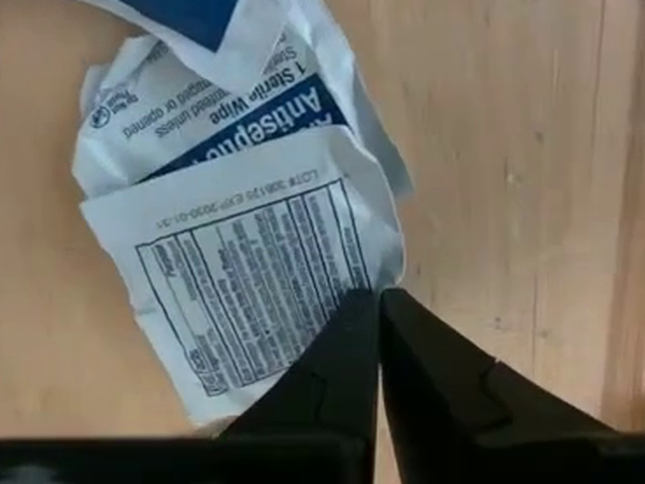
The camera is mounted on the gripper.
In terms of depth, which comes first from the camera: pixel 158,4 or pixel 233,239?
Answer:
pixel 158,4
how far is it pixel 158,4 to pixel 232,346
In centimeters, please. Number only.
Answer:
6.0
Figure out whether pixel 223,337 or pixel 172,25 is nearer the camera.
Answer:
pixel 172,25
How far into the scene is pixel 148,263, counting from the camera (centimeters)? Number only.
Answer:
10.0
